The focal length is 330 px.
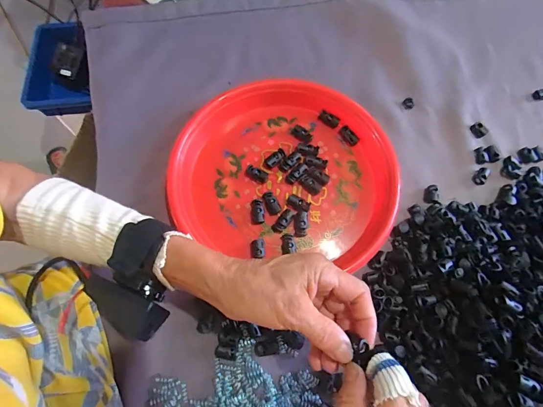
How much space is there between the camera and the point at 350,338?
0.246m

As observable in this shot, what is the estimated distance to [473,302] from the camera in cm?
31.8

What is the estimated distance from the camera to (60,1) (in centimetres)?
113.0

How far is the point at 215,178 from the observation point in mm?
403

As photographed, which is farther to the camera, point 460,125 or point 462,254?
point 460,125

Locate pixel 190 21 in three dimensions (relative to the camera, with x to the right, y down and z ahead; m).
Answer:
(-0.120, -0.269, 0.491)

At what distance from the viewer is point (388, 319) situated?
337 mm

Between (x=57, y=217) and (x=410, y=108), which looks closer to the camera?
(x=57, y=217)

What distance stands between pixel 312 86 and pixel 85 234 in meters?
0.305

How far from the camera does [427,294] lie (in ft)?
1.106

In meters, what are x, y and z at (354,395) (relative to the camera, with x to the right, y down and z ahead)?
(0.055, 0.127, 0.220)

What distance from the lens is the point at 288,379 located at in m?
0.324

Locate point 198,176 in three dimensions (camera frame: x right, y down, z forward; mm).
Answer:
(-87, -32, 395)

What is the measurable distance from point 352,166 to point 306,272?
0.208 m

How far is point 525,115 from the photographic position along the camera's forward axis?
0.439 m

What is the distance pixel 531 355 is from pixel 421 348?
0.295 feet

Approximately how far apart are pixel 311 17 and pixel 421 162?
26.9 cm

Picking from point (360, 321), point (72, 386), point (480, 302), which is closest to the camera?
point (360, 321)

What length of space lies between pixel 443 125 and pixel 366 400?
1.153 ft

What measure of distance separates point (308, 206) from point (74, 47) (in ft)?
2.564

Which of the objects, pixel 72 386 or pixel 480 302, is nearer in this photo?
pixel 72 386

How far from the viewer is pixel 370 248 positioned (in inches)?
13.51

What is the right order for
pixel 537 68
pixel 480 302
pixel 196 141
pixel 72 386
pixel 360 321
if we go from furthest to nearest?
pixel 537 68 → pixel 196 141 → pixel 480 302 → pixel 72 386 → pixel 360 321
